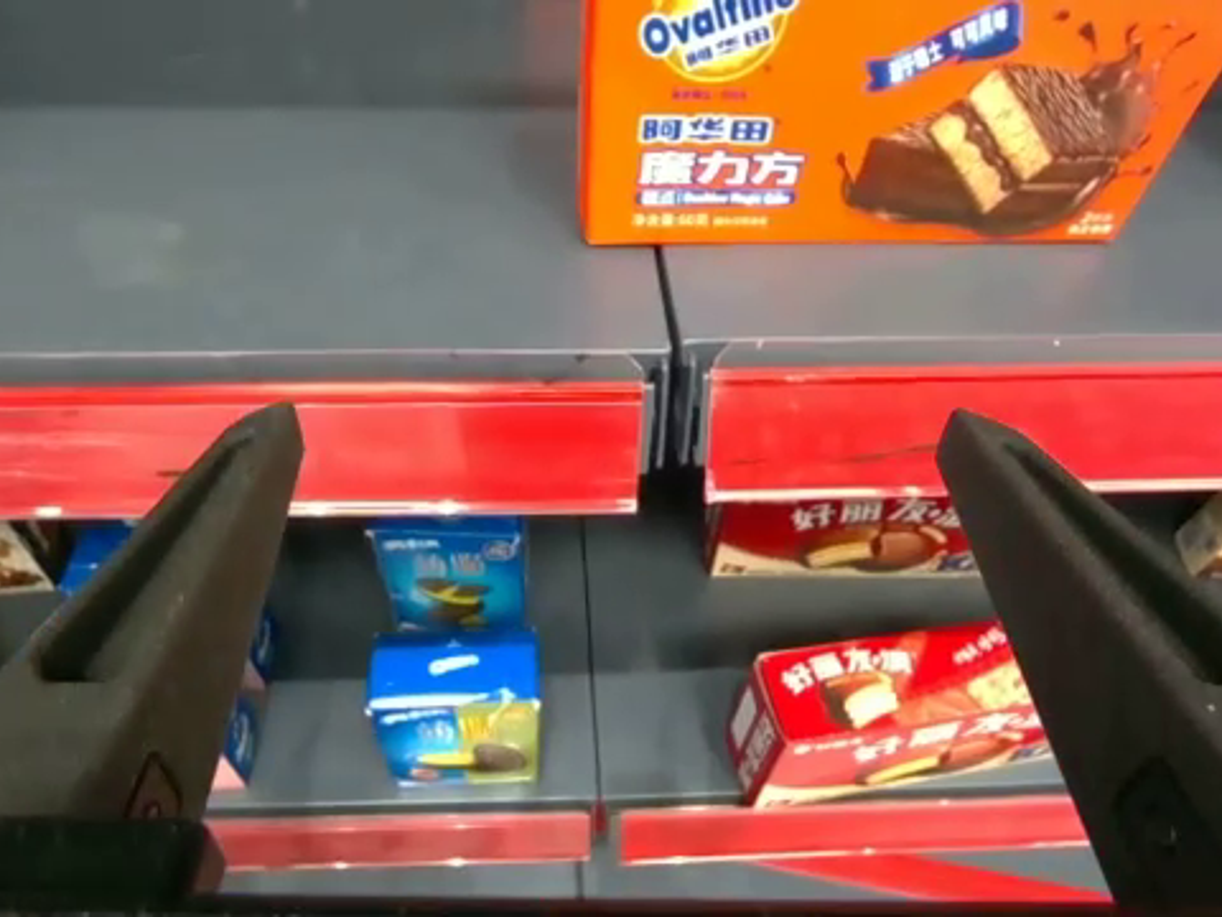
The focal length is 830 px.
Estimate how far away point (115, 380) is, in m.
0.232
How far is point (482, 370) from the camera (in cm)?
23.5
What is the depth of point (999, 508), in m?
0.108
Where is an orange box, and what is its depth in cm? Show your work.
Location: (915, 115)
Endpoints: (581, 123), (1190, 123)
Span in the image = 1190 − 581 = 609 px
True span ≈ 17.6 cm
Distance = focal length × true span / span in the image = 830 × 17.6 / 609 = 24.0 cm
